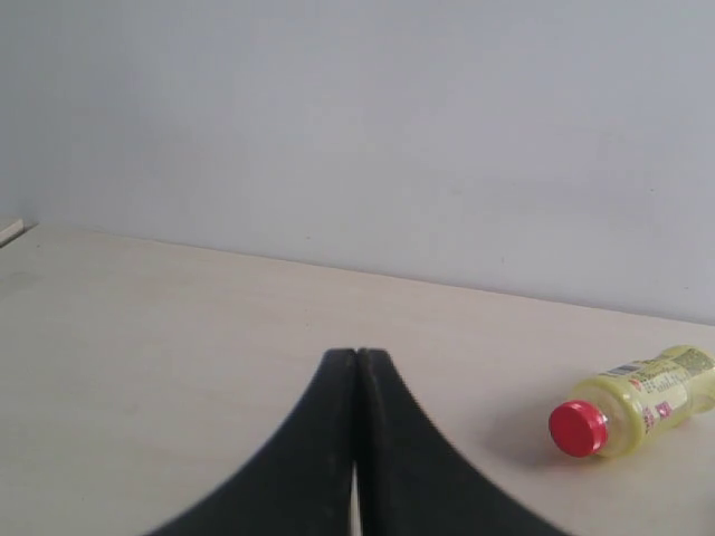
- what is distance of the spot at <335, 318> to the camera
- 59.5 cm from the camera.
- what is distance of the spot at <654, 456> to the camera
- 46.6 cm from the camera.
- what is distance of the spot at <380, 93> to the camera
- 60.9 cm from the camera.
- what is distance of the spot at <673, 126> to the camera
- 61.1 cm from the camera.
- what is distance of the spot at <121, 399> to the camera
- 43.5 cm from the camera.
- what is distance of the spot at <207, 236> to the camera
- 69.8 cm from the camera.
